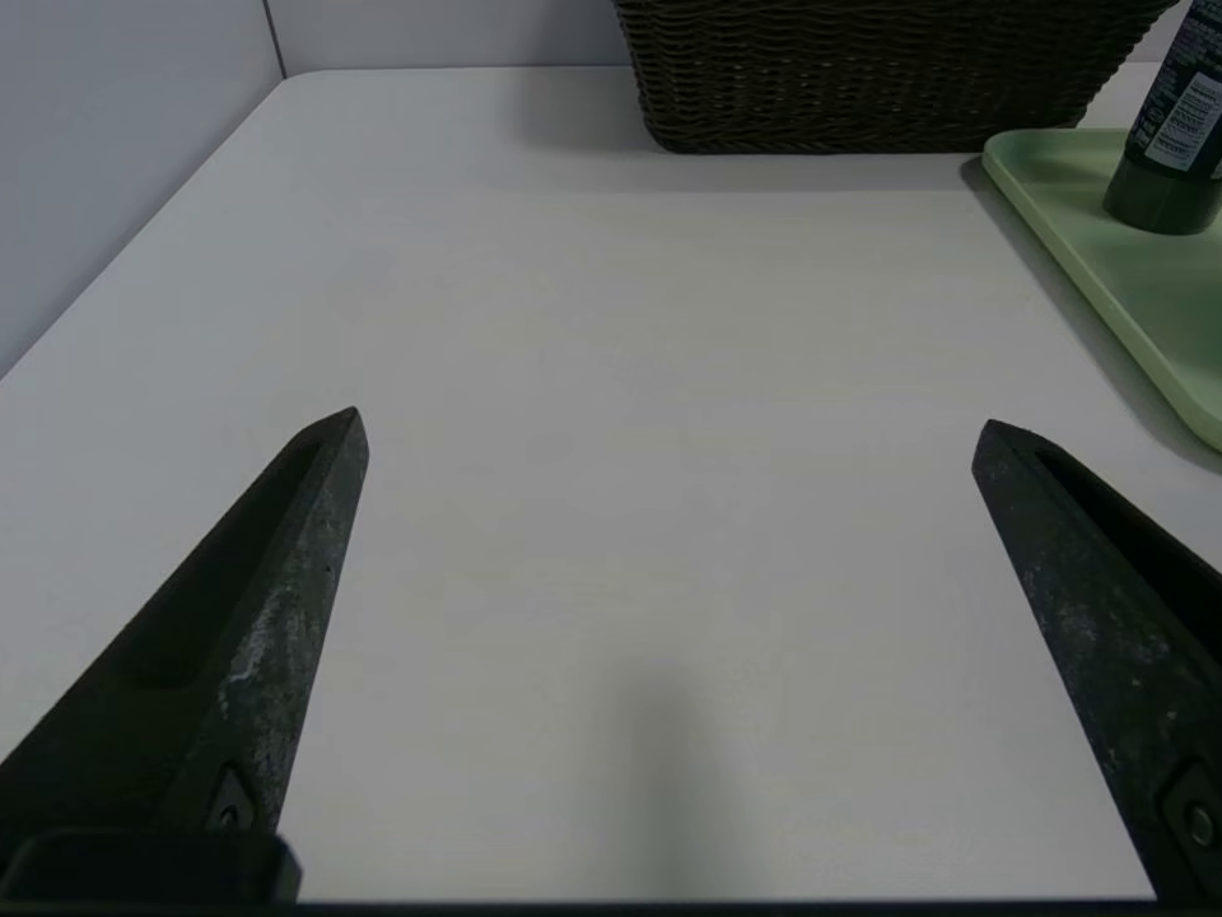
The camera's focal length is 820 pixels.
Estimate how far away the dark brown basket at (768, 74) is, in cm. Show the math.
Physical size ≈ 23.8 cm
Edges: (637, 76), (1109, 76)
Size in pixels = 1109 − 637 = 472 px
Depth = focal length × physical size / size in pixels = 820 × 23.8 / 472 = 41.3 cm
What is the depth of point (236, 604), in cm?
8.3
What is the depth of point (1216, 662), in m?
0.076
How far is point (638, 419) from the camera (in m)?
0.285
